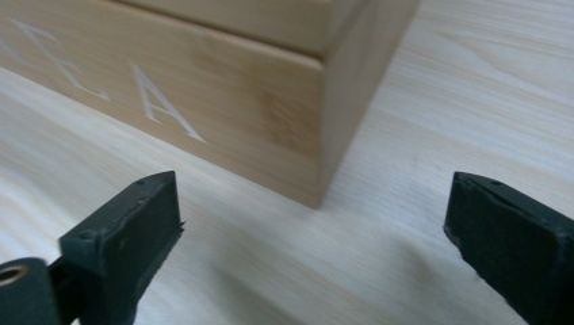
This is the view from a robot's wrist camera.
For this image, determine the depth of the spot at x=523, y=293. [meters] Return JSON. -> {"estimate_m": 0.064}
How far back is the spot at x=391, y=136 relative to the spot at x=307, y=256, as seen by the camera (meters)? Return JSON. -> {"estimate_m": 0.024}
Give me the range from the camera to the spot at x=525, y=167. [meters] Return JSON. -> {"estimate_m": 0.123}
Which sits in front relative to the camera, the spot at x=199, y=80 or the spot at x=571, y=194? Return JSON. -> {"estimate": "spot at x=199, y=80"}
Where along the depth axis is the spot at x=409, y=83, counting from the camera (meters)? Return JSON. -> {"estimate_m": 0.151}
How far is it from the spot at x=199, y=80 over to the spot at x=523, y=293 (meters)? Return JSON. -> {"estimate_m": 0.099}
